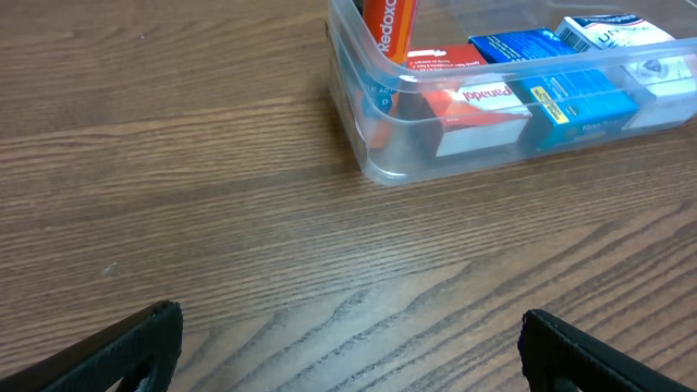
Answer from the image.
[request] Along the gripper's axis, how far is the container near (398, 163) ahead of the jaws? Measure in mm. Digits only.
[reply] 138
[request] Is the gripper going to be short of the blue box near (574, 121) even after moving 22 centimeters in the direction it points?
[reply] nope
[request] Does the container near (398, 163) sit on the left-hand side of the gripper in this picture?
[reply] nope
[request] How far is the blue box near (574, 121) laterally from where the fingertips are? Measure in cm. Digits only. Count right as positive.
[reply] 15.6
